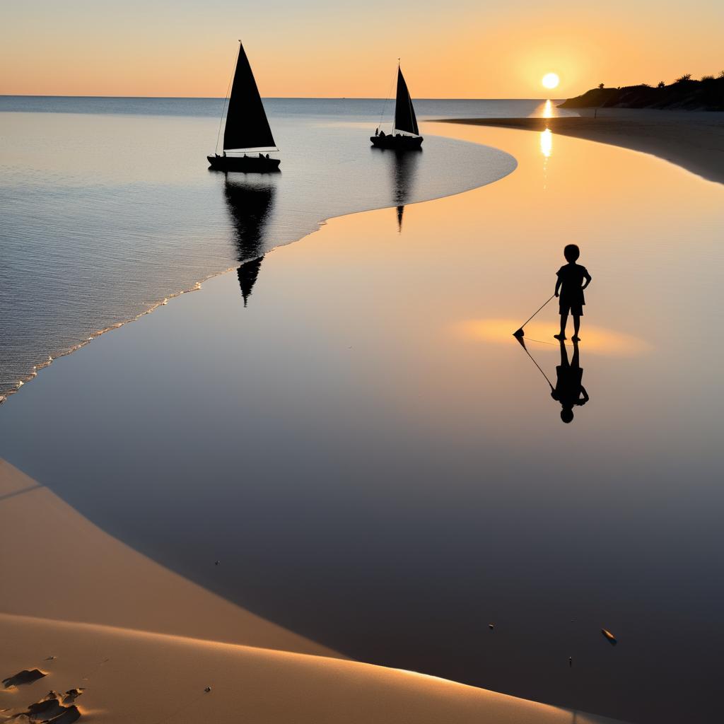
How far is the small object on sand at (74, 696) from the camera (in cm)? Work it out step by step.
Edges: (62, 699), (83, 691)
Actual size ≈ 14.5 cm
Apparent size = √((83 - 62)² + (699 - 691)²) = 22 px
Focal length ≈ 730 px
Depth = focal length × actual size / apparent size = 730 × 14.5 / 22 = 481.1 cm
